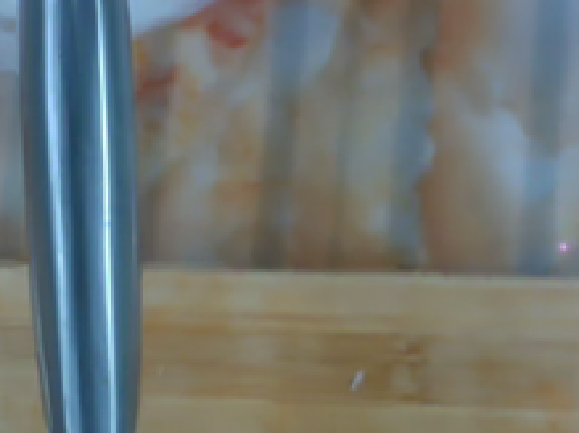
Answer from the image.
### Give me the range from the camera to point column 278, row 336.
34.7cm

### Is the camera more than 20cm away from point column 426, row 40? (Y/N)
Y

### How far from the camera would you say point column 305, row 56 is?
38.3cm

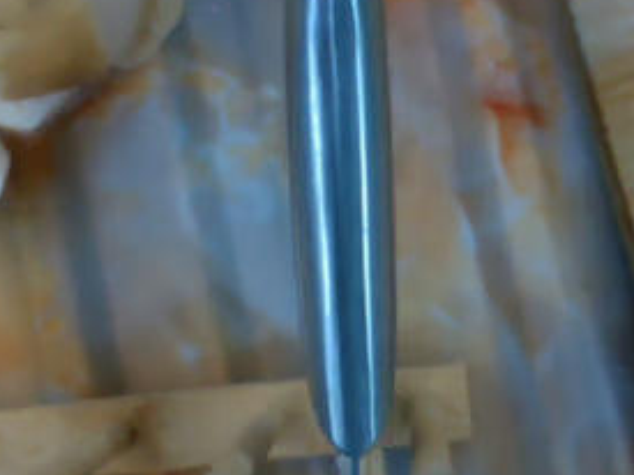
### Give me the range from the camera to point column 526, row 462.
30.4cm

### Is the camera more than 10cm away from point column 589, row 97? (Y/N)
Y

### How far from the camera would you say point column 448, row 413 is?
29.4cm

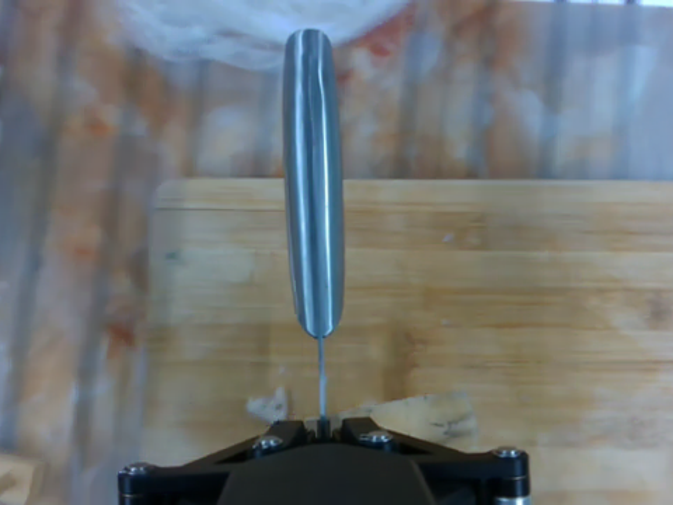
### Give me the range from the camera to point column 442, row 279.
33.4cm

### Is the camera more than 14cm away from point column 377, row 198? (Y/N)
Y

### How far from the camera would you say point column 554, row 477 is?
32.2cm

